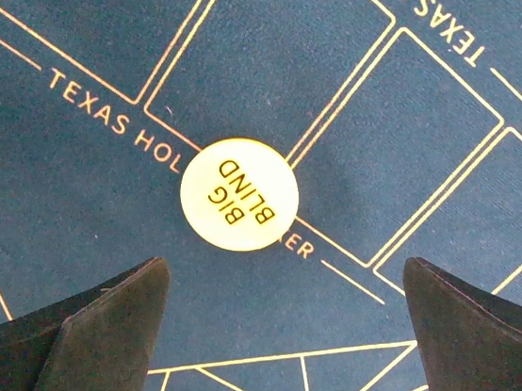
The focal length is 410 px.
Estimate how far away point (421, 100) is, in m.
0.17
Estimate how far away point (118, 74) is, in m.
0.16
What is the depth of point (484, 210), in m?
0.19
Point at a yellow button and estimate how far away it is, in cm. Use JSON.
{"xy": [237, 194], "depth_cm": 17.5}
